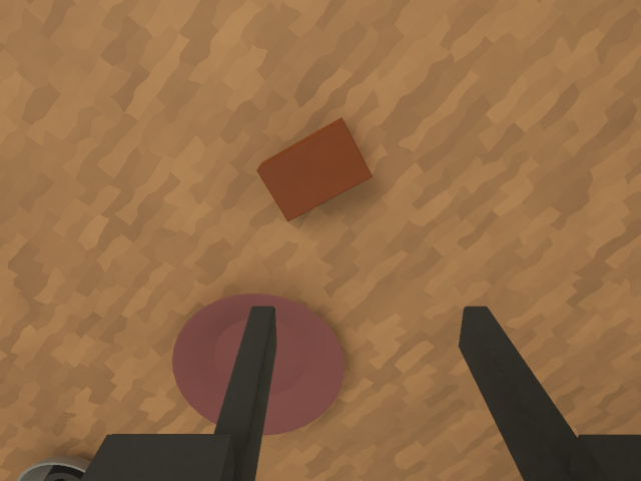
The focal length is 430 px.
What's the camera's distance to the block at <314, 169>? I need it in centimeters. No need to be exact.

34 centimeters.

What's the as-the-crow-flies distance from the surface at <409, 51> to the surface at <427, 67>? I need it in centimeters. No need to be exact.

2 centimeters.

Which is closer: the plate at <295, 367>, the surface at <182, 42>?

The surface at <182, 42>.

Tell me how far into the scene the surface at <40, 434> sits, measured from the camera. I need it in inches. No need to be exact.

19 inches.

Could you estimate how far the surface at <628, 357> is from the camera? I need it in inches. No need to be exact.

18 inches.

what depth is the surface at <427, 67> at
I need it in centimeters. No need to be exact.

34 centimeters.

